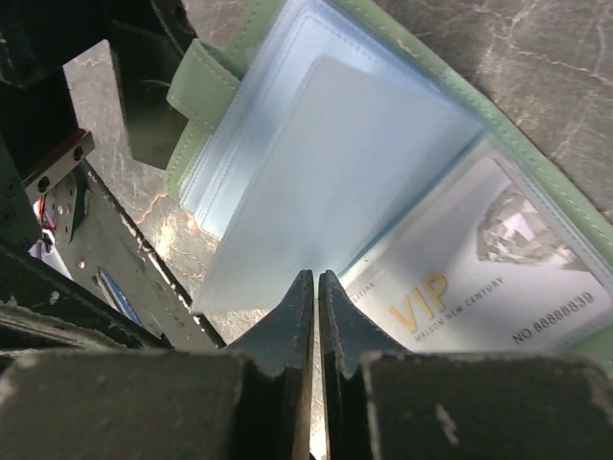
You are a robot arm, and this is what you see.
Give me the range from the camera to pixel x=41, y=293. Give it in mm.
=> 90 mm
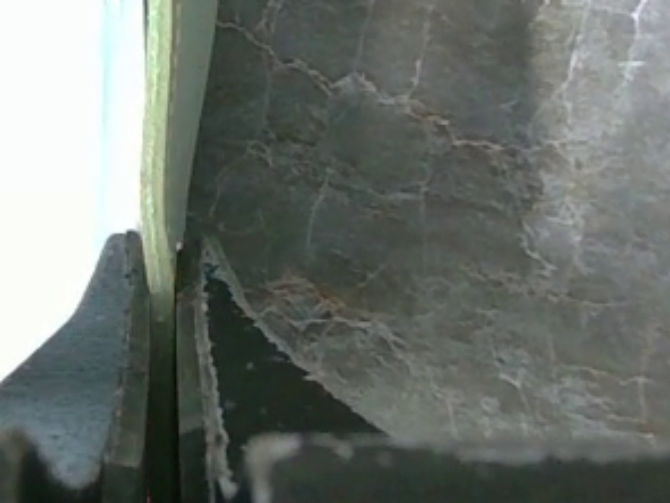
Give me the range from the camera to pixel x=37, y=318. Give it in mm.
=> 198 mm
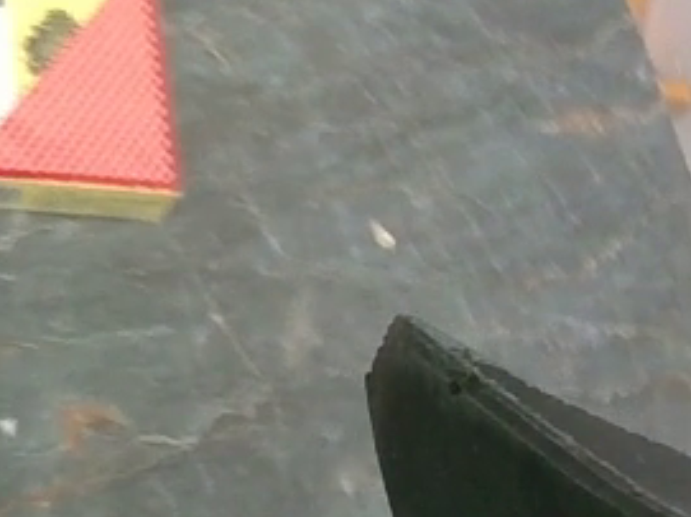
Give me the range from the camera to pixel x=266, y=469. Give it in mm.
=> 314 mm
